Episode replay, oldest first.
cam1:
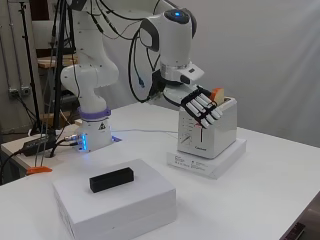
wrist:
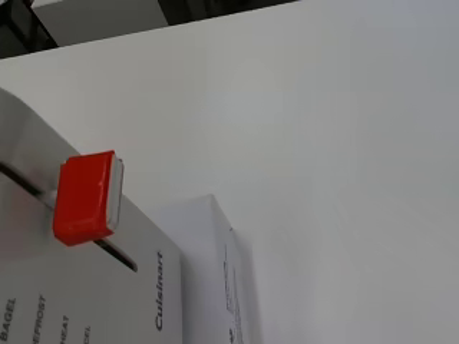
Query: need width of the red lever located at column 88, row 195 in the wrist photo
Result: That'd be about 0.8 in.
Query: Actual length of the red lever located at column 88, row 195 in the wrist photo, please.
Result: About 1.3 in, I think.
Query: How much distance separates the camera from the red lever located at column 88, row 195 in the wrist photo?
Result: Its depth is about 6.1 in.
